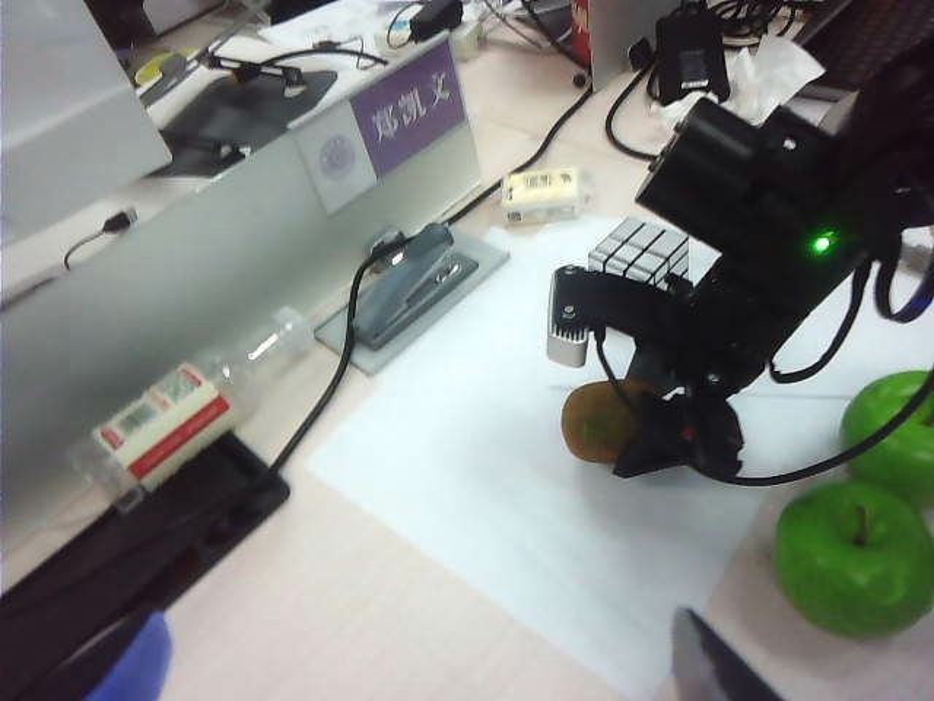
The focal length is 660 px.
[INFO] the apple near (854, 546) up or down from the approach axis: Down
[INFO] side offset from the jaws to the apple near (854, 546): Right: 198 millimetres
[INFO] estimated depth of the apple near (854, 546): 338 millimetres
